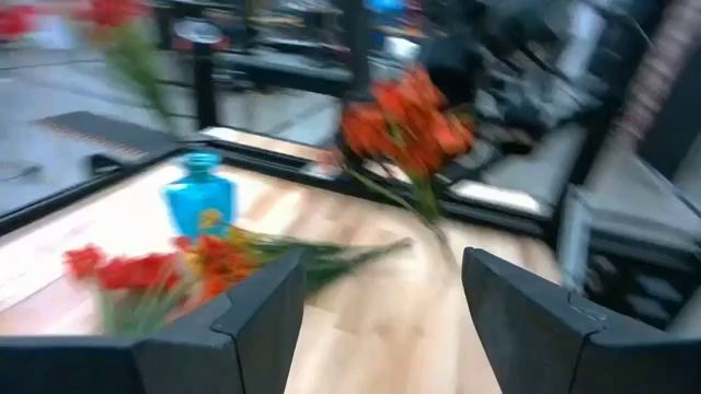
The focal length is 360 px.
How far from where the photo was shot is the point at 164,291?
0.370m

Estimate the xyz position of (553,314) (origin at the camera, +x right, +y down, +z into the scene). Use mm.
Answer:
(37, 21, 65)

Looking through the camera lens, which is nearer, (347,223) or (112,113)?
(347,223)

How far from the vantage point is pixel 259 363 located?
67 mm

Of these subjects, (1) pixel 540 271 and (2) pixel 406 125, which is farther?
(1) pixel 540 271

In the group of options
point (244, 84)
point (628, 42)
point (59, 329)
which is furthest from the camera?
point (244, 84)

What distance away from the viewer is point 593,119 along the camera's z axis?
0.491 meters

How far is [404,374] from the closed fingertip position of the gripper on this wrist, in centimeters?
28.6

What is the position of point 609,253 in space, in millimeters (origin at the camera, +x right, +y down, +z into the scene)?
(412, 86, 565)

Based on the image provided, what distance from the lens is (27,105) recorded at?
10.655 feet

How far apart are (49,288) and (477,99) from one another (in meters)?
0.495

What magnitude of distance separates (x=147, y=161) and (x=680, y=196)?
419.3 centimetres

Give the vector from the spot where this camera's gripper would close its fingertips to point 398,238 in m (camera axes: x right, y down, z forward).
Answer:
(0.060, 0.040, 0.448)

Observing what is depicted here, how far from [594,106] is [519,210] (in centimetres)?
21.9

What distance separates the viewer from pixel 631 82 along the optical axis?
0.452 m

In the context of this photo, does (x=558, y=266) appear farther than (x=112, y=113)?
No

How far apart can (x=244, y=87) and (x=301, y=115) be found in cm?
261.5

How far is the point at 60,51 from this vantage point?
14.827ft

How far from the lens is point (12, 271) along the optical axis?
1.326ft

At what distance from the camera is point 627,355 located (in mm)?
50

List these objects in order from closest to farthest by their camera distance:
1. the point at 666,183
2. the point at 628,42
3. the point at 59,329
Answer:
the point at 59,329 < the point at 628,42 < the point at 666,183

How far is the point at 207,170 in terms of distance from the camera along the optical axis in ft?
1.424

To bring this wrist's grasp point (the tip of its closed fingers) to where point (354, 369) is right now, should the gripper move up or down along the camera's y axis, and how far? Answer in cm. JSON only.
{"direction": "down", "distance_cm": 14.8}

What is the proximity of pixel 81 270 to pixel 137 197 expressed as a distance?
212mm

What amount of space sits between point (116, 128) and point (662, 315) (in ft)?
11.860

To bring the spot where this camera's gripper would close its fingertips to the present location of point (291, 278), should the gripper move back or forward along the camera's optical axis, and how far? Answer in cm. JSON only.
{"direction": "back", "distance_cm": 2.4}

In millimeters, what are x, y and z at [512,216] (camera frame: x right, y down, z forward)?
(282, 29, 629)
